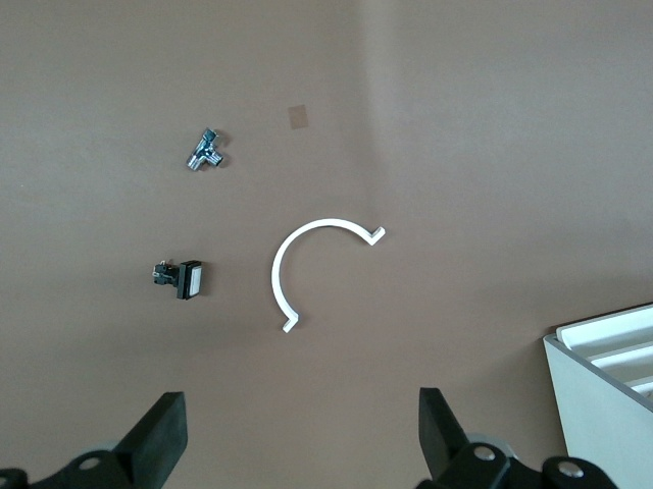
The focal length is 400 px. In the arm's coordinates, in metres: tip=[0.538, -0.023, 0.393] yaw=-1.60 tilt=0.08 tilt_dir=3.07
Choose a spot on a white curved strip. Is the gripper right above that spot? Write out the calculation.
White curved strip: pixel (324, 223)
Spot straight below the gripper: (323, 247)
Gap right in the picture ≈ 0.003 m
Gap up in the picture ≈ 0.033 m
Picture right, in the arm's axes = (cos(yaw), sin(yaw)) = (cos(-1.60), sin(-1.60)) = (-0.029, -1.000)
Picture up, in the arm's axes = (-sin(yaw), cos(yaw)) = (1.000, -0.029)
Move = gap right · picture right + gap up · picture up = 0.003 · (-0.029, -1.000) + 0.033 · (1.000, -0.029) = (0.033, -0.004) m
Target = tip + move = (0.538, -0.023) + (0.033, -0.004) = (0.571, -0.027) m
Distance to move = √(0.033² + (-0.004)²) = 0.033 m
Lined up (within 0.02 m)? 0.033 ≥ 0.02, so no
